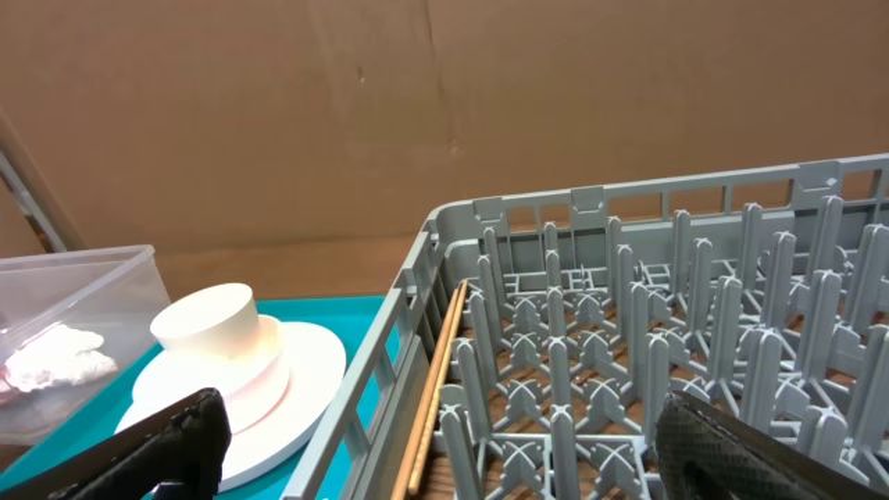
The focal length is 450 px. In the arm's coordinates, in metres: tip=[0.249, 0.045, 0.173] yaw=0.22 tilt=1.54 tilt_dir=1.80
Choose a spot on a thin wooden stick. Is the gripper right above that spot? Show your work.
Thin wooden stick: at (454, 304)
Going straight down, the gripper lands: below the picture
Offset right in the picture: about -0.020 m
Offset up in the picture: about 0.295 m
Picture right, in the arm's axes = (cos(yaw), sin(yaw)) = (cos(0.22), sin(0.22)) = (0.976, 0.218)
Picture up, in the arm's axes = (-sin(yaw), cos(yaw)) = (-0.218, 0.976)
Move = offset right * picture right + offset up * picture up = -0.020 * (0.976, 0.218) + 0.295 * (-0.218, 0.976) = (-0.084, 0.284) m
New position = tip + move = (0.249, 0.045) + (-0.084, 0.284) = (0.165, 0.329) m
Distance to move = sqrt((-0.084)^2 + 0.284^2) = 0.296 m
Lined up (within 0.02 m)? 0.296 >= 0.02, so no
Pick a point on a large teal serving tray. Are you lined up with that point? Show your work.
Large teal serving tray: at (343, 314)
Going straight down, the gripper lands: below the picture
Offset right in the picture: about -0.145 m
Offset up in the picture: about 0.338 m
Picture right, in the arm's axes = (cos(yaw), sin(yaw)) = (cos(0.22), sin(0.22)) = (0.976, 0.218)
Picture up, in the arm's axes = (-sin(yaw), cos(yaw)) = (-0.218, 0.976)
Move = offset right * picture right + offset up * picture up = -0.145 * (0.976, 0.218) + 0.338 * (-0.218, 0.976) = (-0.215, 0.298) m
New position = tip + move = (0.249, 0.045) + (-0.215, 0.298) = (0.034, 0.343) m
Distance to move = sqrt((-0.215)^2 + 0.298^2) = 0.367 m
Lined up (within 0.02 m)? 0.367 >= 0.02, so no
